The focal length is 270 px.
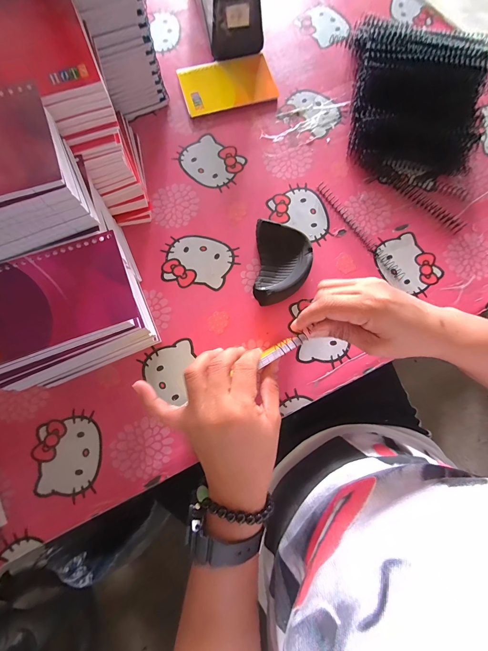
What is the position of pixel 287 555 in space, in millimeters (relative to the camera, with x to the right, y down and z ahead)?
(43, 226, 267)

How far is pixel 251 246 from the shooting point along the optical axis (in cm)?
35.2

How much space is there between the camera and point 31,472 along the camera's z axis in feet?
0.972

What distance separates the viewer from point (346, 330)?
23.5 centimetres

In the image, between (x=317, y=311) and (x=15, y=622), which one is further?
(x=15, y=622)

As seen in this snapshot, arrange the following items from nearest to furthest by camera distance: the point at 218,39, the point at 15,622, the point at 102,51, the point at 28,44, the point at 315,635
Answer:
the point at 315,635 < the point at 28,44 < the point at 102,51 < the point at 218,39 < the point at 15,622

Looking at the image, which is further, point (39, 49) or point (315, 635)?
point (39, 49)

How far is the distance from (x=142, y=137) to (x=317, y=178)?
0.817ft

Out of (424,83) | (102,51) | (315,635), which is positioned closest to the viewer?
(315,635)

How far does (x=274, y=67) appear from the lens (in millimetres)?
409

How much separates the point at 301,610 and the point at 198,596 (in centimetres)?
8.6

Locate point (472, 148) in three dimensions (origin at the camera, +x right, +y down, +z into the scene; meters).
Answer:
(0.312, -0.241, 0.372)

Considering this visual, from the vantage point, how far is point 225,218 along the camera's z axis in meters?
0.360

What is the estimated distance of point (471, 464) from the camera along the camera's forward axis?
1.105 metres

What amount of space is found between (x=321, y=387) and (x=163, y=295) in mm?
221

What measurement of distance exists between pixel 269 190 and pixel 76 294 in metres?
0.275

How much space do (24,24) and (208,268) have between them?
0.927 ft

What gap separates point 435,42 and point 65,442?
0.655 meters

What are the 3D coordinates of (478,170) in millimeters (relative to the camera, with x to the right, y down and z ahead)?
(328, -216, 382)

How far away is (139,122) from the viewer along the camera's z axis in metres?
0.386

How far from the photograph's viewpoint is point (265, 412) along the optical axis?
227mm

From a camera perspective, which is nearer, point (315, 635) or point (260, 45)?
point (315, 635)

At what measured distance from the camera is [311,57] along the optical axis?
413 mm
